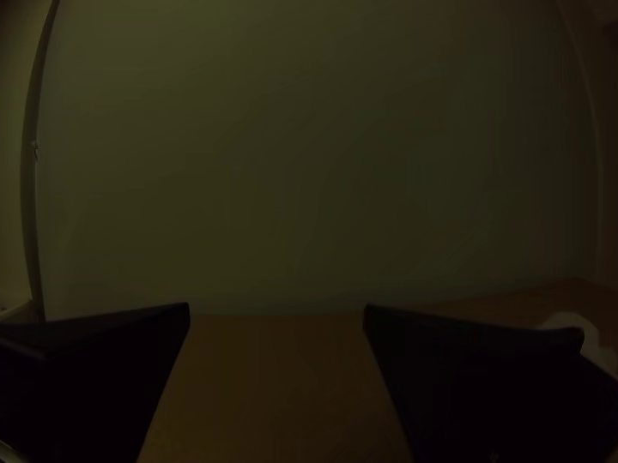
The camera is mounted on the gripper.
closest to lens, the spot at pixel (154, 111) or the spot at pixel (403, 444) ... the spot at pixel (403, 444)
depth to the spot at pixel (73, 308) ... 53.4 centimeters
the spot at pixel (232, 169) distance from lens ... 54.7 centimeters
